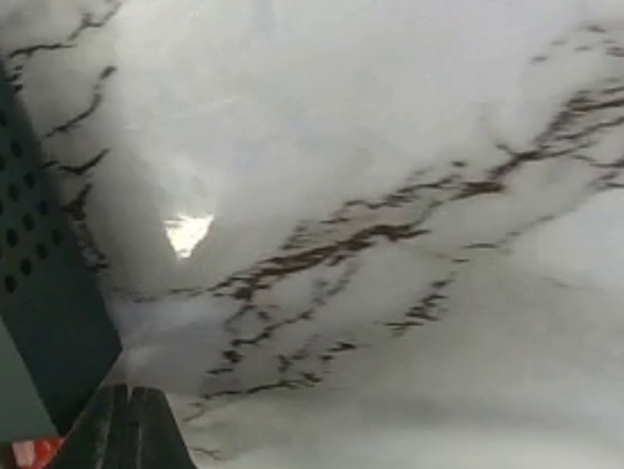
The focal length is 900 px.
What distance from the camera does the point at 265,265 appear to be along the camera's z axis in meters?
0.14

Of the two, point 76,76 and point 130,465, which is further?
point 76,76

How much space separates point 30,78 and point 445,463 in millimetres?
90

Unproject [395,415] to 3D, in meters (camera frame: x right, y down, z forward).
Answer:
(0.013, 0.029, 0.147)

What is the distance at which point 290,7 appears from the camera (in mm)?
121

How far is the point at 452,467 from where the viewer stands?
149 mm

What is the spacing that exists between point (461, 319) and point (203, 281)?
4.0 centimetres

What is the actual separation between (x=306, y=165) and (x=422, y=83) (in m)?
0.02

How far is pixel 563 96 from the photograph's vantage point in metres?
0.12

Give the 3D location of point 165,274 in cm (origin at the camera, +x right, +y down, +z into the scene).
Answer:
(-2.4, 0.6, 14.3)

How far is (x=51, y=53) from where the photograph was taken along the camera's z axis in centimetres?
13.0

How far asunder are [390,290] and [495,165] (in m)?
0.02

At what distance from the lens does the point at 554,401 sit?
14.0cm

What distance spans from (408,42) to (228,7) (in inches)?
0.96

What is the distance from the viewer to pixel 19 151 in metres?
0.13

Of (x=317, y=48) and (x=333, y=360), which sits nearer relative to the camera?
(x=317, y=48)

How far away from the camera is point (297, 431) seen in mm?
152

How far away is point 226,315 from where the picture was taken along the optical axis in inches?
5.69

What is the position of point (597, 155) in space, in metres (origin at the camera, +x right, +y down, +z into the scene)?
(0.036, -0.010, 0.123)

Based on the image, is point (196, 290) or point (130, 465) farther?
point (196, 290)
